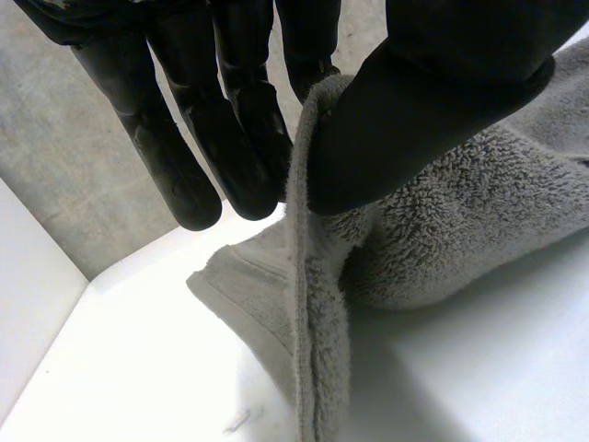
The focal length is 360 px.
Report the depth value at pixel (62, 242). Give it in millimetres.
690 millimetres.
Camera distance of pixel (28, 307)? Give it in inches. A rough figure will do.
21 inches.
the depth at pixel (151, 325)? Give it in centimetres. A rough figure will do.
41 centimetres.
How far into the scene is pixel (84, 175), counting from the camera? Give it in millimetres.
673 millimetres.
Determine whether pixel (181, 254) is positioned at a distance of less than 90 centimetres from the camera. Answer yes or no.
Yes.
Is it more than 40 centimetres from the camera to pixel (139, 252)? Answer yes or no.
Yes.
